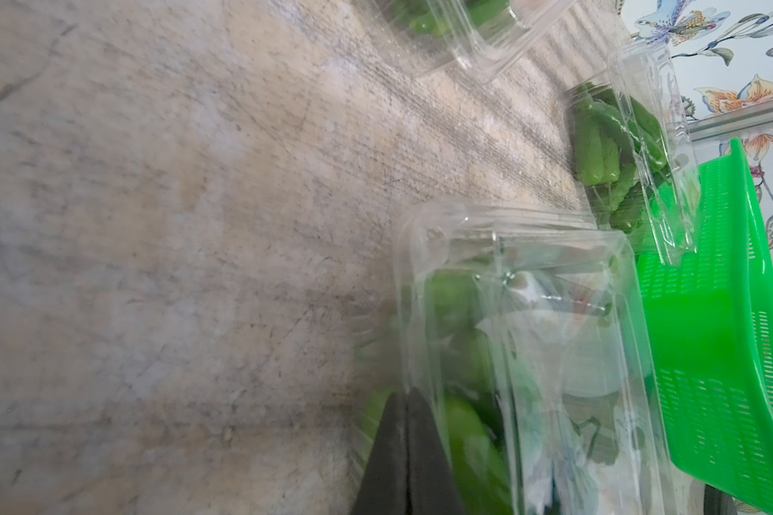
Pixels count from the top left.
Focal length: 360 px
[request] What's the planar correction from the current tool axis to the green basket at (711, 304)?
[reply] 24.2 centimeters to the right, 10.0 centimeters down
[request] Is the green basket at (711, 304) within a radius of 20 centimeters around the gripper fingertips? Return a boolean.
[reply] False
